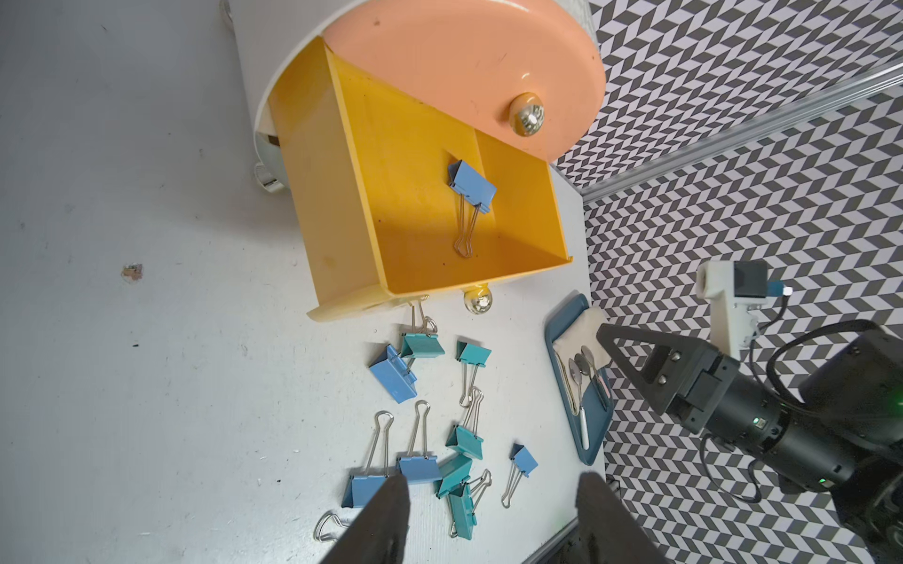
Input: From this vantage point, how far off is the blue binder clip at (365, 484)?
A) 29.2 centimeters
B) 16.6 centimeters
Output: A)
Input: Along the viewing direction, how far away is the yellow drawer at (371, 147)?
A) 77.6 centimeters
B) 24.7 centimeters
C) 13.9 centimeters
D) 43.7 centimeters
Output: B)
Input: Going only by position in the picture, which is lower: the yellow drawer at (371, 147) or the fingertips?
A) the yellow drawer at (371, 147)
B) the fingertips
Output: B)
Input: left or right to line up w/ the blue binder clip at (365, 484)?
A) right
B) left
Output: B)
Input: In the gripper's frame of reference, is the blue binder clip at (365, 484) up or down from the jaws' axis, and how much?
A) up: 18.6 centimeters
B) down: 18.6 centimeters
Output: B)
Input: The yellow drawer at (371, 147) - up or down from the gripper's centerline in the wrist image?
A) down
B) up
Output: B)
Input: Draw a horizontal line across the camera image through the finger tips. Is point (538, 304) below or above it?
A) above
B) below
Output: A)
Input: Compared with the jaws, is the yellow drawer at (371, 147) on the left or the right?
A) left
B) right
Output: A)
